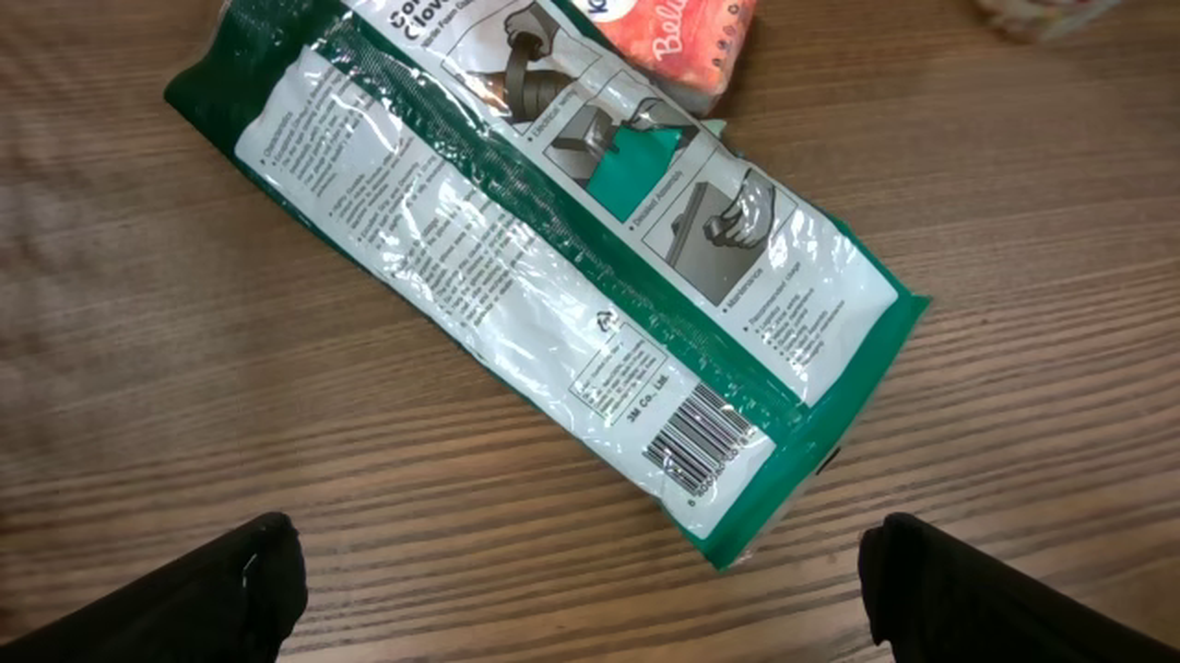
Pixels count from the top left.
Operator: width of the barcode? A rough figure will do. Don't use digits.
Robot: four centimetres
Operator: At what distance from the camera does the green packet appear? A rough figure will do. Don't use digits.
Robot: twenty-two centimetres
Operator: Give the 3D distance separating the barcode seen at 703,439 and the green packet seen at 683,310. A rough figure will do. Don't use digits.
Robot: five centimetres
